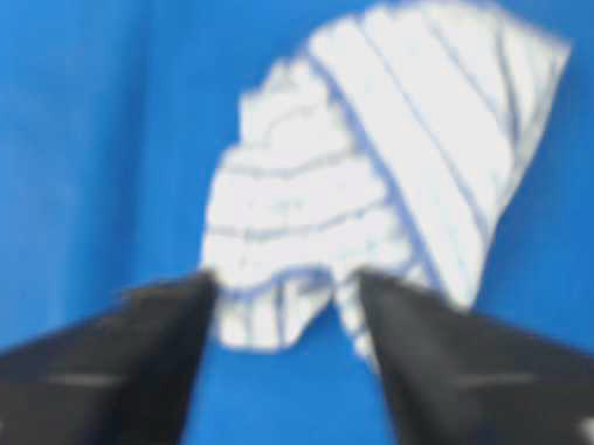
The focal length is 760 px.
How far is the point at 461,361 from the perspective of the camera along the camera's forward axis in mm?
98

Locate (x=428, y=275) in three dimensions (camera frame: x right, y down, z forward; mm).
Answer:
(53, 21, 310)

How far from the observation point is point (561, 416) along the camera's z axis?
0.265 feet

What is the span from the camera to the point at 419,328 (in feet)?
0.377

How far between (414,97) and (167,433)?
0.785 feet

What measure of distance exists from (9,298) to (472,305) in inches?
7.71

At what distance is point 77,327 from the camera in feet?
0.346

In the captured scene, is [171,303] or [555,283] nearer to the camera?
[171,303]

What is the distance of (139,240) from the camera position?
33.4 cm

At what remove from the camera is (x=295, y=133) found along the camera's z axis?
0.325 metres

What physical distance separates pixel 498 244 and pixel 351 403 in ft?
0.312

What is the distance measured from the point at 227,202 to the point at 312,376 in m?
0.083

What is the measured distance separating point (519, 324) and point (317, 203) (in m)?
0.097

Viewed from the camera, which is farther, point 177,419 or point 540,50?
point 540,50

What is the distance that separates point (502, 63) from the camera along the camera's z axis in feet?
1.141

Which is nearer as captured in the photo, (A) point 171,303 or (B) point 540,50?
(A) point 171,303

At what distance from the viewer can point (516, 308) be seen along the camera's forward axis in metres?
0.316

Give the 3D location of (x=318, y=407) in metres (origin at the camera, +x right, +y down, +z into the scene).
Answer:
(0.009, 0.073, 0.299)

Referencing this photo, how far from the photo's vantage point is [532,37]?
1.190 feet

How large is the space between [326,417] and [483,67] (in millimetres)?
169

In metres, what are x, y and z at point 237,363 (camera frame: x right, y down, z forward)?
(-0.024, 0.058, 0.308)
